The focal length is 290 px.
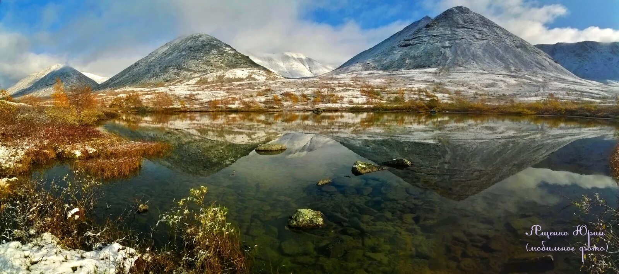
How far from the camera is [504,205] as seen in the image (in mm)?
16938

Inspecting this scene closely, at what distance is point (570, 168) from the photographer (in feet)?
85.9

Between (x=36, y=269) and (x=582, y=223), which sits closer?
(x=36, y=269)

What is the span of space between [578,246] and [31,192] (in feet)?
78.6

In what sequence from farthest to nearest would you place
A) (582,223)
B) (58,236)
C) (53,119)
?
1. (53,119)
2. (582,223)
3. (58,236)

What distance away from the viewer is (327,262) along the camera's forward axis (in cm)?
1091

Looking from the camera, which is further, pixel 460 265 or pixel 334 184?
pixel 334 184

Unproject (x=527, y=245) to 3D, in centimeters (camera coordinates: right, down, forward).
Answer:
(938, 467, 1234)

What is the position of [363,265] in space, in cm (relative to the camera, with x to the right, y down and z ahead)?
(203, 485, 1082)

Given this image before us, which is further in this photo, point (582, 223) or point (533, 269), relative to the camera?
point (582, 223)

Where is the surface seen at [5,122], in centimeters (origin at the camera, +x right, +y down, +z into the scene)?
(-3265, -158, 3083)

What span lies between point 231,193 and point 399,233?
1057 centimetres

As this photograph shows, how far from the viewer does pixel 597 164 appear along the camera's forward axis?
2739 cm

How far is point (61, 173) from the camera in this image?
2138 centimetres

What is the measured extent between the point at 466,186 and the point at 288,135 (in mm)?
29459

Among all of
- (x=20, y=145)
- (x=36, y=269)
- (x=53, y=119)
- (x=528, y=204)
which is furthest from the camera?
(x=53, y=119)

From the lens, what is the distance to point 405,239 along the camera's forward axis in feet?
41.9

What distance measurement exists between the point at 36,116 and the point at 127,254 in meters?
45.6

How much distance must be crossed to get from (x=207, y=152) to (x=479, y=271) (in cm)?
2789

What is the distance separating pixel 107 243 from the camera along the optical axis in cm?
1067

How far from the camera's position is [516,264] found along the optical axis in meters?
10.8

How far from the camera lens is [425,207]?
16375 mm

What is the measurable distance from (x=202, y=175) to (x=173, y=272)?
14.5m
